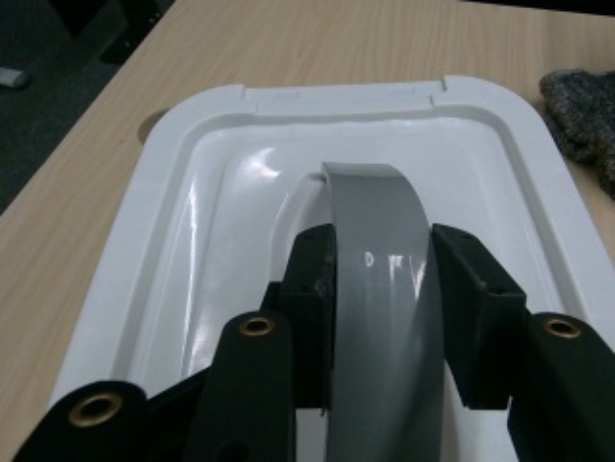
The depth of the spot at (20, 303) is 30 cm.
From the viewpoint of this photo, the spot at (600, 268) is 12 cm away.
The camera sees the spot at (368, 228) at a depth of 9 cm.
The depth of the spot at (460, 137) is 17 cm.
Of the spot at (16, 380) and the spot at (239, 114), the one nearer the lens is the spot at (239, 114).
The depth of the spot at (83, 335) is 12 cm.
